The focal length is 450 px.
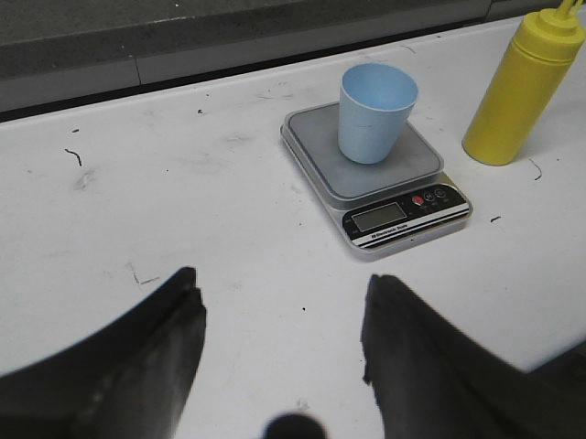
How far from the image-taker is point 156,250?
437mm

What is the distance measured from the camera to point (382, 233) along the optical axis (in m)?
0.441

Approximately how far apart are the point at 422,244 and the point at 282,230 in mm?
145

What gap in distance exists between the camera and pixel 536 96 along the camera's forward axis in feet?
1.540

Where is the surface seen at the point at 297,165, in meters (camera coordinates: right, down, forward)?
(0.004, -0.039, 0.525)

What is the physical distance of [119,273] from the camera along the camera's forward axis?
418 millimetres

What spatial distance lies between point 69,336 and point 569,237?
1.631ft

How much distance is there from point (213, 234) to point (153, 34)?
0.263 m

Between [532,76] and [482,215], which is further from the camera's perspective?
[482,215]

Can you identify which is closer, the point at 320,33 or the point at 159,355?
the point at 159,355

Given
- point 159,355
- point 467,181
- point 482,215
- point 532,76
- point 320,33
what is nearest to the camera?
point 159,355

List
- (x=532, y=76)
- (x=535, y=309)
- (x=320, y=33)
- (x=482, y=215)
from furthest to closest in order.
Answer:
(x=320, y=33) > (x=482, y=215) > (x=532, y=76) > (x=535, y=309)

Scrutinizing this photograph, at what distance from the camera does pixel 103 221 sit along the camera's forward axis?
45.5 centimetres

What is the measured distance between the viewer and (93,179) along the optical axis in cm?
49.0

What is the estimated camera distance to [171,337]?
0.092 m

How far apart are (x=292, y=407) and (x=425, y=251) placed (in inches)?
7.98

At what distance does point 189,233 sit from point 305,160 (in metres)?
0.145

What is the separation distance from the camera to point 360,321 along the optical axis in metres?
0.402

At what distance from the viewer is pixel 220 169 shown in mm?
514

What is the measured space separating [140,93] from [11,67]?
149 mm

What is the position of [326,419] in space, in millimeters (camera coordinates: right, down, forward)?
(25, 169, 347)

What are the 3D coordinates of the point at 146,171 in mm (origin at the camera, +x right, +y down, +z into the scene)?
(-164, -31, 504)

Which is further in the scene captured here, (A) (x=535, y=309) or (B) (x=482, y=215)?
(B) (x=482, y=215)
